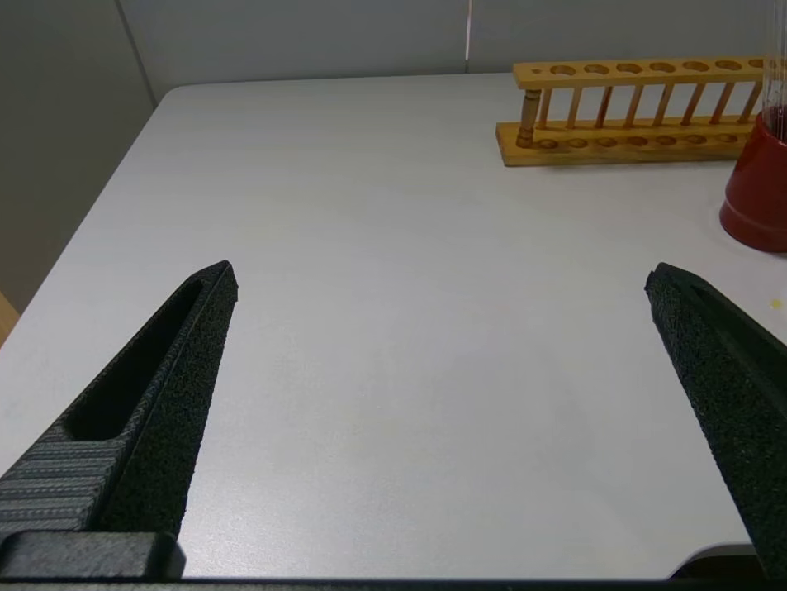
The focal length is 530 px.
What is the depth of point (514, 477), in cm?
29.9
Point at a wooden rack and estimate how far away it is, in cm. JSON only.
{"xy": [691, 137], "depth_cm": 51.8}
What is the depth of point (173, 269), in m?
0.429
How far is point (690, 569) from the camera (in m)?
0.267
